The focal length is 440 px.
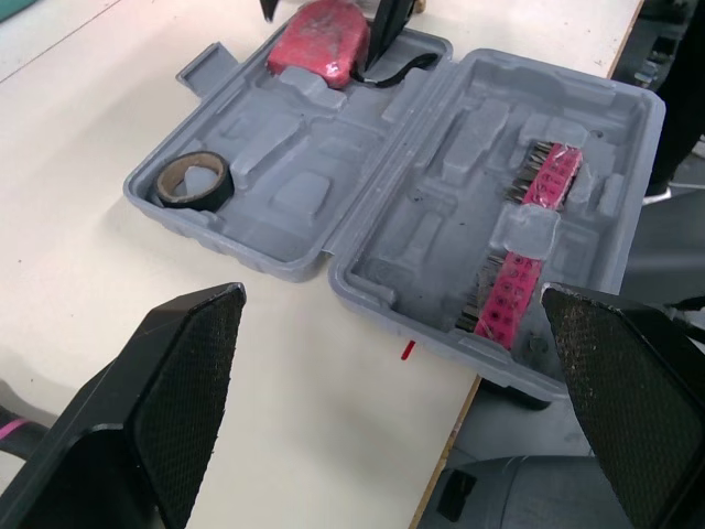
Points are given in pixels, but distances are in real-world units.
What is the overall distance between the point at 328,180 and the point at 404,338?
0.10 metres

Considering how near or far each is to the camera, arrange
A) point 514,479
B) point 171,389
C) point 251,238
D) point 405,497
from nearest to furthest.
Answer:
point 171,389 < point 405,497 < point 251,238 < point 514,479

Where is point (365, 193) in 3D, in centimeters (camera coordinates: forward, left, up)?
(22.3, -0.7, 3.6)

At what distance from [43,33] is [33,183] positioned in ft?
0.60

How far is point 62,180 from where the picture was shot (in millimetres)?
263

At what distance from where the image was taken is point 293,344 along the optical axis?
19.9 cm

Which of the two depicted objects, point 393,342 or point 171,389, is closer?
point 171,389

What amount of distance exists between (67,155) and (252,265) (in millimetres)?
163

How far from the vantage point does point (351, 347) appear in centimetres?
19.7

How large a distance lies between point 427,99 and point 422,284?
12.1cm

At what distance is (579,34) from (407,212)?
22.2cm

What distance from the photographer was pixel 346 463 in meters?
0.17

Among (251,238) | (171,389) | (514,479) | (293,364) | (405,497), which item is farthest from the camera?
(514,479)

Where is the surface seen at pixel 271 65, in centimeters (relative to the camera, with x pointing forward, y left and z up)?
(29.6, 5.6, 13.6)

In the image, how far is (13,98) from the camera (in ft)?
1.03

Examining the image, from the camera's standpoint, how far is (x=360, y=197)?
222 mm

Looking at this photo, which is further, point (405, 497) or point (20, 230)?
point (20, 230)

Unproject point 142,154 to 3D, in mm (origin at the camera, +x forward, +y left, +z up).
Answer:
(271, 133, 68)

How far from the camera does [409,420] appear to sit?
181 millimetres

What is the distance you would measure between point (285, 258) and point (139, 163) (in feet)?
0.41

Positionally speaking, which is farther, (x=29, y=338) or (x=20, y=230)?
(x=20, y=230)

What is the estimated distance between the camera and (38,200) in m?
0.26

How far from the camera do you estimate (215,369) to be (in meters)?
0.08
